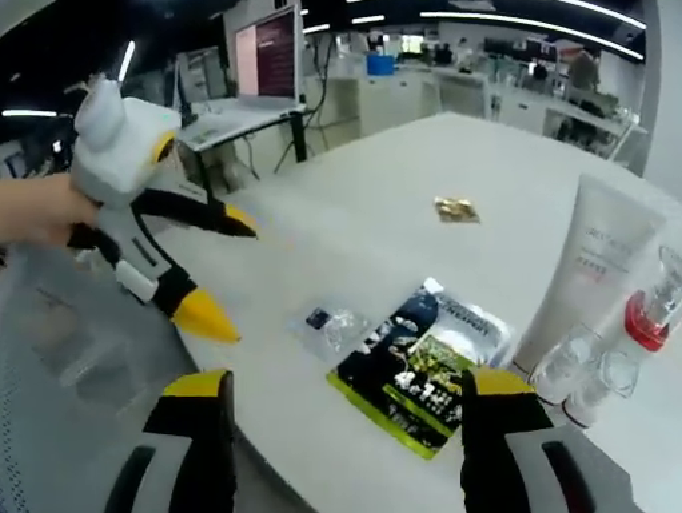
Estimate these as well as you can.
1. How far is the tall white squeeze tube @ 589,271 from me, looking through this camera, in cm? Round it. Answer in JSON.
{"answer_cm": 11}
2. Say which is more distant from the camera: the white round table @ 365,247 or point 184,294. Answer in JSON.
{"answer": "white round table @ 365,247"}
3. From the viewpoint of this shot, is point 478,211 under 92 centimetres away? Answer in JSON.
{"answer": true}
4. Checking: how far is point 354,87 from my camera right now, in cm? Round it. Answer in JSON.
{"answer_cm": 297}
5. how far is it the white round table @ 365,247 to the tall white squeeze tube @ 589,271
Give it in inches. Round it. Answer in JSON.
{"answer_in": 11}
